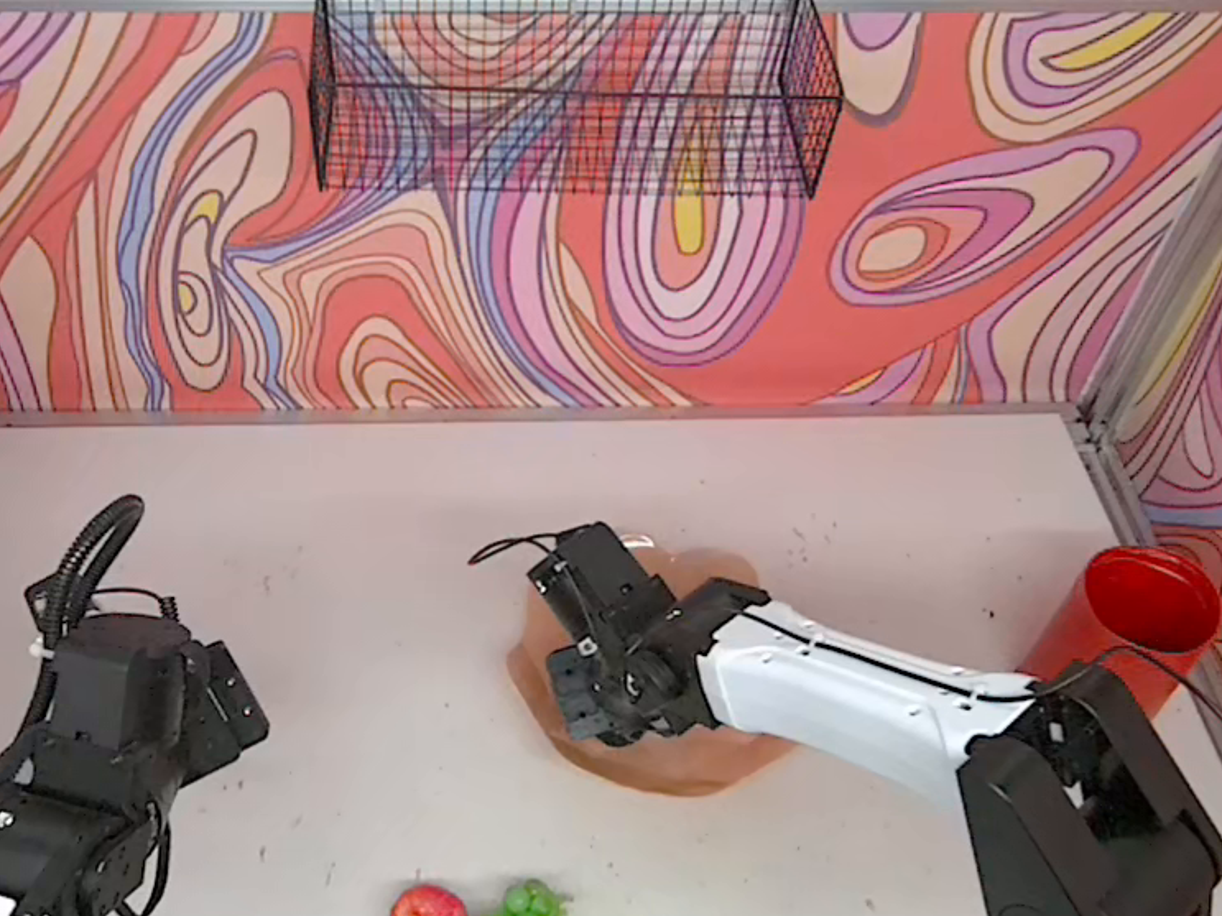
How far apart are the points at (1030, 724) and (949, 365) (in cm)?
79.1
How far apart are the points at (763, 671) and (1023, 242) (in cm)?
70.8
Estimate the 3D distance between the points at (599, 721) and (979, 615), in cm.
42.5
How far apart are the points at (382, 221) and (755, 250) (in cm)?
35.4
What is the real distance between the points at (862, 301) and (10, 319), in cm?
83.8
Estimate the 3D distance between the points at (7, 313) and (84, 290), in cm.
8.5
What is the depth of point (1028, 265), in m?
1.159
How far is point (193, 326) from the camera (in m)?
1.192
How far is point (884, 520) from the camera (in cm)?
115.6
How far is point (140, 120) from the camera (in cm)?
103.2
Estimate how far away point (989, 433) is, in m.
1.266
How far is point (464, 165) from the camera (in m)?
1.074
